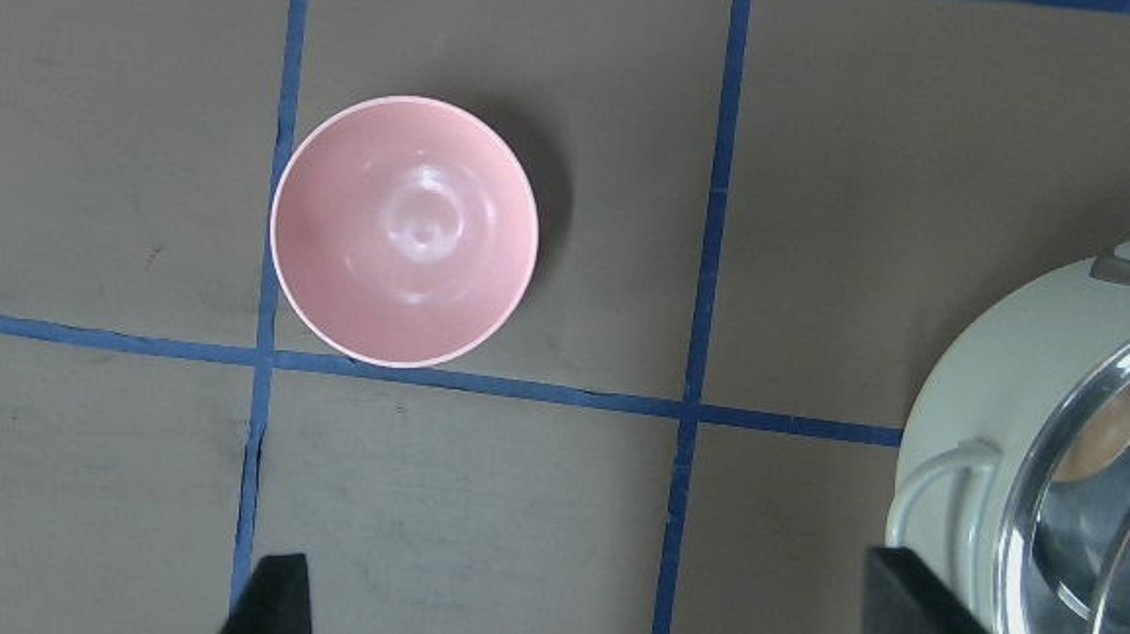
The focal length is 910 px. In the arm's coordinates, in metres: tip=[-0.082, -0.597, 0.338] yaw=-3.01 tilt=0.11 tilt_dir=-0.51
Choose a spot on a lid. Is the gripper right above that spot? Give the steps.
Lid: at (1062, 548)
Spot straight below the gripper: (588, 329)
Error right in the image ≈ 0.229 m
Error up in the image ≈ -0.101 m
Image right, in the arm's axes = (cos(yaw), sin(yaw)) = (cos(-3.01), sin(-3.01)) = (-0.991, -0.131)
Image up, in the arm's axes = (-sin(yaw), cos(yaw)) = (0.131, -0.991)
Move = error right × image right + error up × image up = 0.229 × (-0.991, -0.131) + (-0.101) × (0.131, -0.991) = (-0.240, 0.070) m
Goal = tip + move = (-0.082, -0.597) + (-0.240, 0.070) = (-0.322, -0.527) m
Distance to move = √((-0.240)² + 0.070²) = 0.250 m
Lined up (within 0.02 m)? 0.250 ≥ 0.02, so no
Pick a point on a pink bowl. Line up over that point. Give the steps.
Pink bowl: at (406, 216)
Spot straight below the gripper: (588, 329)
Error right in the image ≈ -0.098 m
Error up in the image ≈ 0.063 m
Image right, in the arm's axes = (cos(yaw), sin(yaw)) = (cos(-3.01), sin(-3.01)) = (-0.991, -0.131)
Image up, in the arm's axes = (-sin(yaw), cos(yaw)) = (0.131, -0.991)
Move = error right × image right + error up × image up = -0.098 × (-0.991, -0.131) + 0.063 × (0.131, -0.991) = (0.105, -0.050) m
Goal = tip + move = (-0.082, -0.597) + (0.105, -0.050) = (0.023, -0.647) m
Distance to move = √(0.105² + (-0.050)²) = 0.116 m
Lined up before moving (within 0.02 m)? 0.116 ≥ 0.02, so no
